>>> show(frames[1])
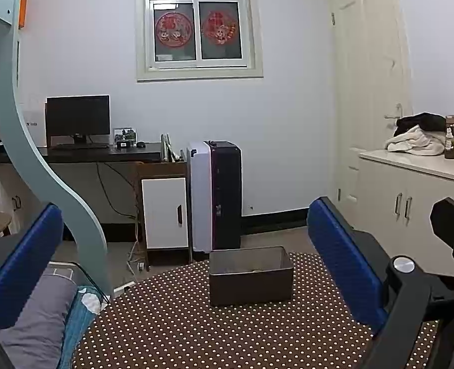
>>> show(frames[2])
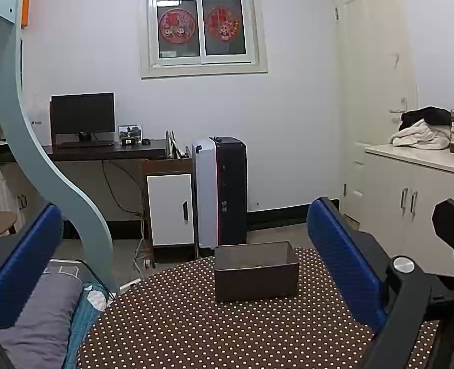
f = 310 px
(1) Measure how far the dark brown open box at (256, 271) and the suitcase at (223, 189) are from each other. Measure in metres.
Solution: 1.47
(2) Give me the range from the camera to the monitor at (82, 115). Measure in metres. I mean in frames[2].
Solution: 2.06
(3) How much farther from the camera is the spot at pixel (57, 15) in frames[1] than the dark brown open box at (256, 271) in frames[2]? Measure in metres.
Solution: 1.43
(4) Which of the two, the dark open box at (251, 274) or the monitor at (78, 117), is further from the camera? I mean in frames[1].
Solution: monitor
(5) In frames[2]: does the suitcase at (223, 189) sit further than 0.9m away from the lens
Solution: Yes.
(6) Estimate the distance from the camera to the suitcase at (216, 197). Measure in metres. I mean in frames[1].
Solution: 1.96
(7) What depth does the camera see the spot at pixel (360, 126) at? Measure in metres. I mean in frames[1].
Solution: 2.23
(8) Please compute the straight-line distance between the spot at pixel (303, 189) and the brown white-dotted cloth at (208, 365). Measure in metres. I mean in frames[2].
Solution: 2.41
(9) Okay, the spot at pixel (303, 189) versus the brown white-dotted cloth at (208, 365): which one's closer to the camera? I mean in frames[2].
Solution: brown white-dotted cloth at (208, 365)
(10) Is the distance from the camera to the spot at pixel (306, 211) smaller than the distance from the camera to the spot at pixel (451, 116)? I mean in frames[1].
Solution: No.
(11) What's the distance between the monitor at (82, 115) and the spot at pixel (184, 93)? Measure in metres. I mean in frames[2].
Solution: 0.80
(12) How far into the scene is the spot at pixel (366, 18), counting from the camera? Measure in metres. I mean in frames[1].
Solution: 1.87
